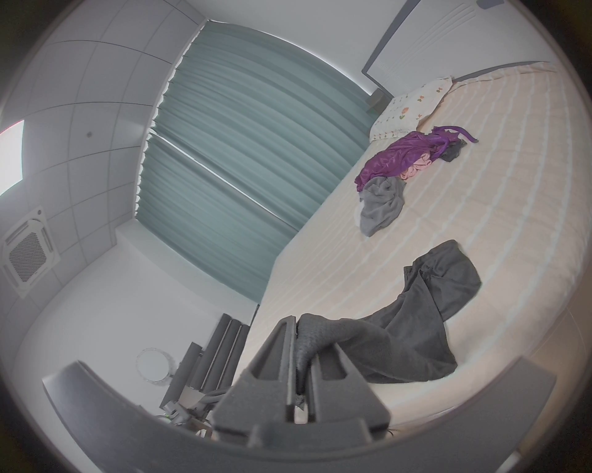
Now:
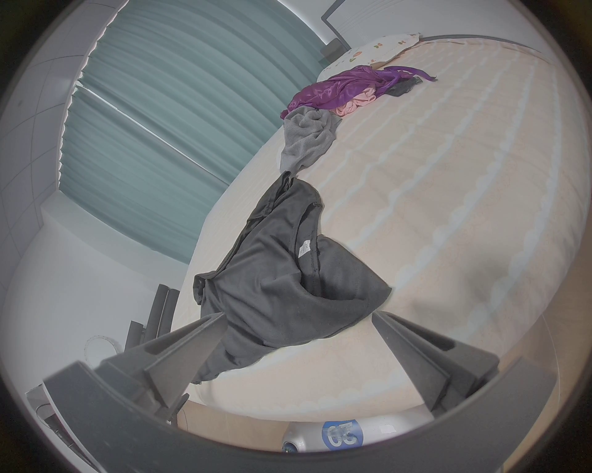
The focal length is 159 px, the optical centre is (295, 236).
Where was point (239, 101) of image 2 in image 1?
[303, 156]
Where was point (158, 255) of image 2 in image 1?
[225, 288]
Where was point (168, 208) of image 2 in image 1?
[240, 247]
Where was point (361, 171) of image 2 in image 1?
[429, 237]
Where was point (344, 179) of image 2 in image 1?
[417, 243]
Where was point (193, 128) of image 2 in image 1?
[264, 181]
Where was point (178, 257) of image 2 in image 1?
[244, 292]
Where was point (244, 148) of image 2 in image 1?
[310, 197]
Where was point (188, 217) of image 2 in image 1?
[257, 256]
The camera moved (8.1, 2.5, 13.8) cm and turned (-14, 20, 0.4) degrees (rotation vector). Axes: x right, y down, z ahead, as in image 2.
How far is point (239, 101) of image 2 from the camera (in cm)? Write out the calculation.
In image 1: (303, 156)
Lens distortion: too large to triangulate
Estimated depth ~ 111.2 cm
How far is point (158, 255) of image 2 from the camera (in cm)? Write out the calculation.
In image 1: (225, 288)
Lens distortion: too large to triangulate
Estimated depth ~ 199.8 cm
